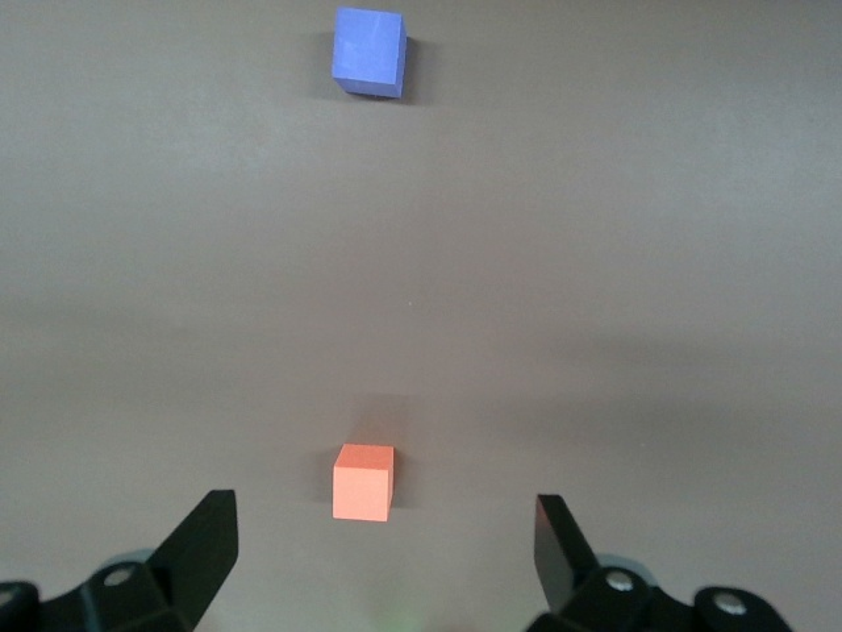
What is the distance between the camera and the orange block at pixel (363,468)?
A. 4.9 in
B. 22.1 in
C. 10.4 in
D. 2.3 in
B

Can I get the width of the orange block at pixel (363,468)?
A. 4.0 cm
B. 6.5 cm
B

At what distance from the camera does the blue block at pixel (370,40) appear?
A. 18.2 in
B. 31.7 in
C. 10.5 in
A

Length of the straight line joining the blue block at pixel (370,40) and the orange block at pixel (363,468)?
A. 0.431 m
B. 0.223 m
A

